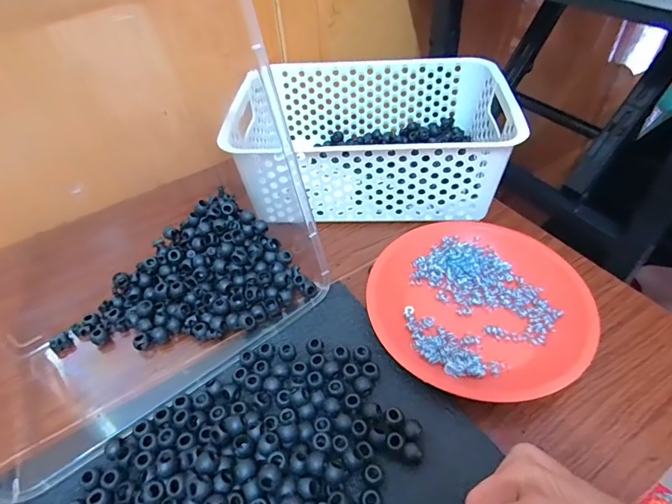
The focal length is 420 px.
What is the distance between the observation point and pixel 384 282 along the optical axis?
0.41m

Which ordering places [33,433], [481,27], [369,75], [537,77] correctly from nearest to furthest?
[33,433] < [369,75] < [481,27] < [537,77]

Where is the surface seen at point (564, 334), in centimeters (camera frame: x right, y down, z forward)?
(20.0, 7.2, 36.5)

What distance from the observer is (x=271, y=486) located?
274 millimetres

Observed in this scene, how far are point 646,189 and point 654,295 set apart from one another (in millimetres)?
728

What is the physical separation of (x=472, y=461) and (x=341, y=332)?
0.484 feet

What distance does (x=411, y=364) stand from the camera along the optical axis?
1.126ft

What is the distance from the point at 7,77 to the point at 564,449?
608 millimetres

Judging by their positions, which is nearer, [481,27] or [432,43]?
[432,43]

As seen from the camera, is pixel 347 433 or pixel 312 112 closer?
pixel 347 433

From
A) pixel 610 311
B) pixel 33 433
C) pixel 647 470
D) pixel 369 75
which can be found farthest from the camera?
pixel 369 75

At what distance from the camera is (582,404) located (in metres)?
0.34

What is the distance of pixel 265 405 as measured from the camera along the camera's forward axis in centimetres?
33.4

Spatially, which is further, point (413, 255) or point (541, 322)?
point (413, 255)

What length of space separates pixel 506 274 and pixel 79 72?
0.50 m

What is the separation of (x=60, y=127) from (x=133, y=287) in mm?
219

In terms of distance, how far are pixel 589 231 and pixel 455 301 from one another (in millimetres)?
246

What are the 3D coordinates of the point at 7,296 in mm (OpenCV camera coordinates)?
(-372, 50, 473)

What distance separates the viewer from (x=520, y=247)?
1.401ft

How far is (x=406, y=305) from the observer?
0.41m

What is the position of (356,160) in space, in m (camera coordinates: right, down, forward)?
(0.020, -0.092, 0.422)

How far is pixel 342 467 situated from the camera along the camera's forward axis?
0.29 meters

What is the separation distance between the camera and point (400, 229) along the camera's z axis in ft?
1.60
